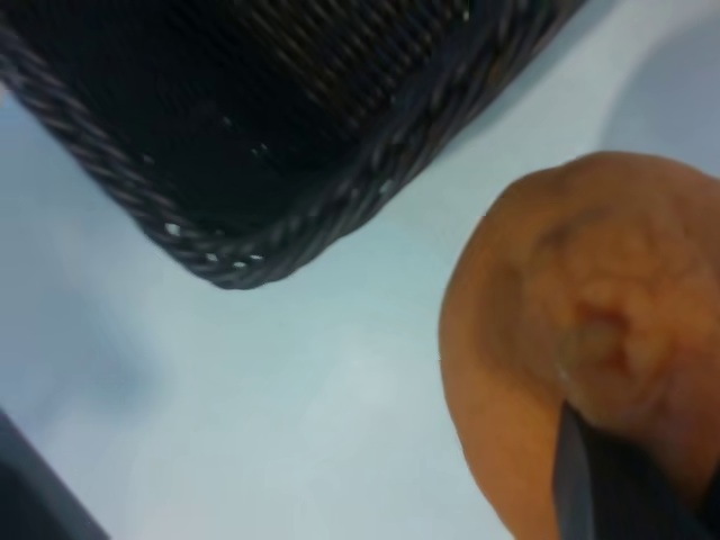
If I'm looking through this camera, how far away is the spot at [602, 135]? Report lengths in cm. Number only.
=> 25.4
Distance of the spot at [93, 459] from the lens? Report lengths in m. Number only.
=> 0.329
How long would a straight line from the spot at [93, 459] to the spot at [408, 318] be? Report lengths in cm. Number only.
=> 19.9
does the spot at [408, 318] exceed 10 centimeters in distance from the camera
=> Yes
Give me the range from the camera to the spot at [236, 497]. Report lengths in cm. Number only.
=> 31.1
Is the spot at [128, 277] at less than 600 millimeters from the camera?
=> Yes
